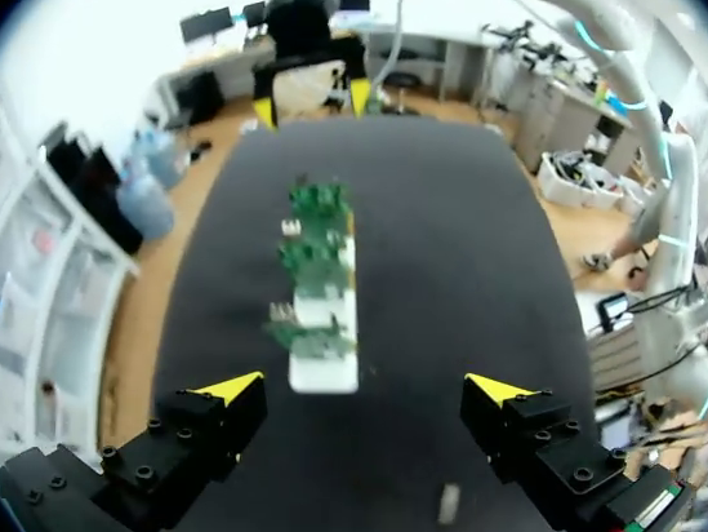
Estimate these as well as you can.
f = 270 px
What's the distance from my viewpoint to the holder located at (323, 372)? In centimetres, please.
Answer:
31.2cm
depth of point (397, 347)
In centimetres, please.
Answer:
32.8cm
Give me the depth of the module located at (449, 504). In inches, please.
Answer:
8.4in
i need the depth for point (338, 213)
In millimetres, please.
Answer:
309mm
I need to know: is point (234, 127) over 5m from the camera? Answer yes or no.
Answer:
No
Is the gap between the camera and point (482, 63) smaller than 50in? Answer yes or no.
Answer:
No
